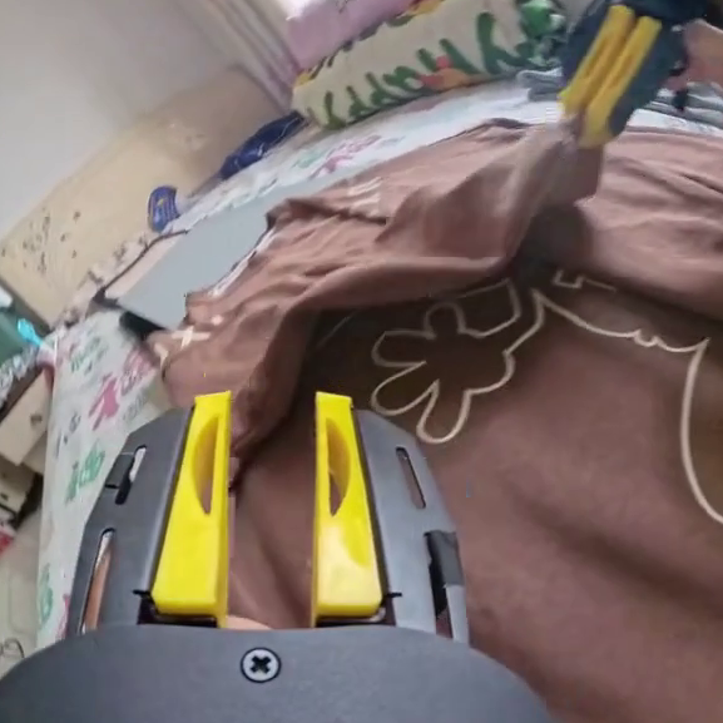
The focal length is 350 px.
depth reading for pixel (x=491, y=459): 281 millimeters
measured distance pixel (x=38, y=308) to pixel (x=491, y=459): 3289 millimeters
nearest pick (pixel (x=85, y=109), pixel (x=462, y=290)): pixel (x=462, y=290)
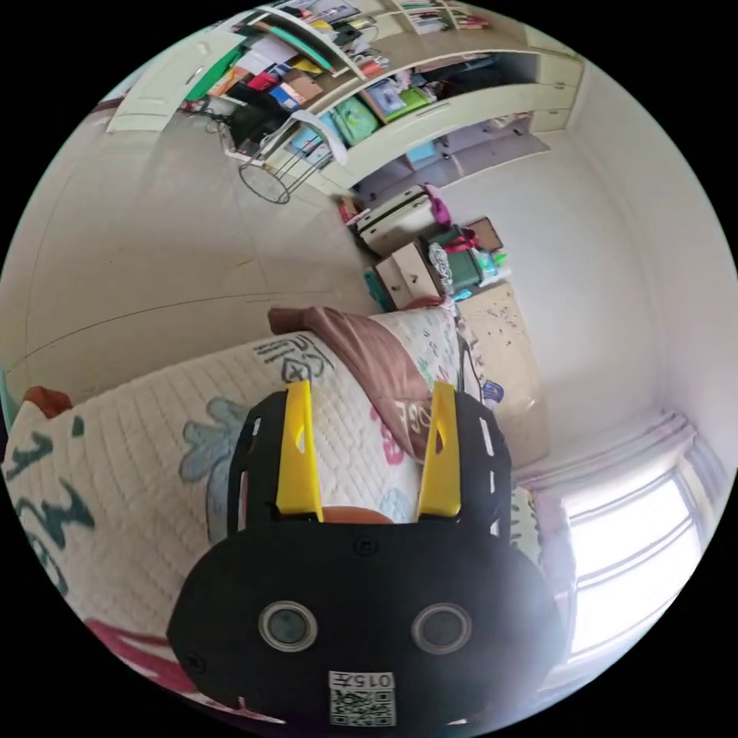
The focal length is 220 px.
depth reading for pixel (x=453, y=290): 2302 millimeters
measured distance pixel (x=388, y=286) to pixel (x=480, y=244): 1555 millimeters
nearest pick (pixel (x=480, y=244), pixel (x=499, y=410)): pixel (x=480, y=244)
